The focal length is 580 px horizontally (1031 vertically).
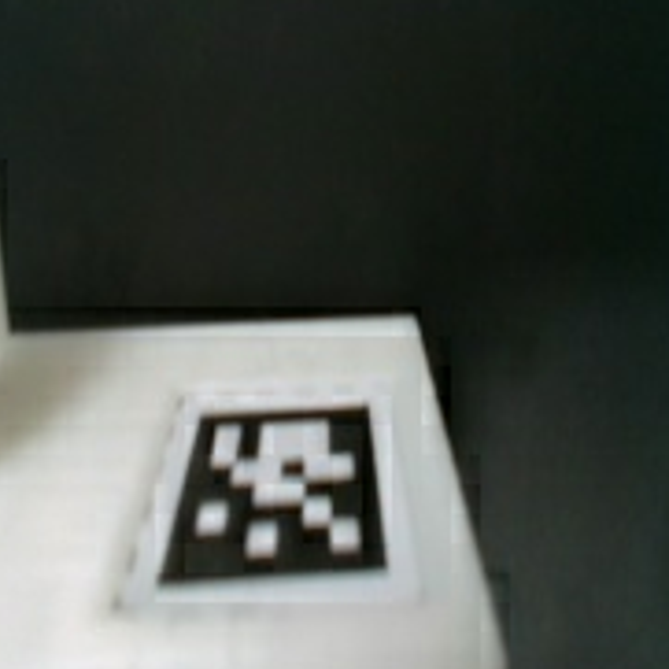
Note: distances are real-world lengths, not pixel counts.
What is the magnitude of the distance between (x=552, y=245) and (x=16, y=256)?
80 mm

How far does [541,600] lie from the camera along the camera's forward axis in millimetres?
99

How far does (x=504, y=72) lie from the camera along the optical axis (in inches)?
3.24

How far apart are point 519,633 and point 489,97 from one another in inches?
2.03

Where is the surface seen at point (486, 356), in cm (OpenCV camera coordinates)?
(2.4, 0.2, 9.1)

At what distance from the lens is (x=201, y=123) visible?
8.3 cm

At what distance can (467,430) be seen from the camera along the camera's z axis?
0.305 ft

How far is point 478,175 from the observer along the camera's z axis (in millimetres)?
85

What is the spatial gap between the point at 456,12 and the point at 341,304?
2.9 centimetres

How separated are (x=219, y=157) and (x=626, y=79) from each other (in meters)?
0.06

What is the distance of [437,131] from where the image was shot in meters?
0.08

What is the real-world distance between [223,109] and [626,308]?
6.3 centimetres

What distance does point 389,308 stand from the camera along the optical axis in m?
0.09

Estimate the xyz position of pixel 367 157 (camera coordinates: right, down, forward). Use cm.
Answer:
(0.5, -1.5, 8.4)

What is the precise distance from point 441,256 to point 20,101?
6.2 cm

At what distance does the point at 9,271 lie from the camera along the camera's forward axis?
0.09 meters

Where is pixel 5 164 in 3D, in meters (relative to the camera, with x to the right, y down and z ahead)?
(-0.048, -0.014, 0.085)

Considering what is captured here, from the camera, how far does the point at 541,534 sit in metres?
0.10
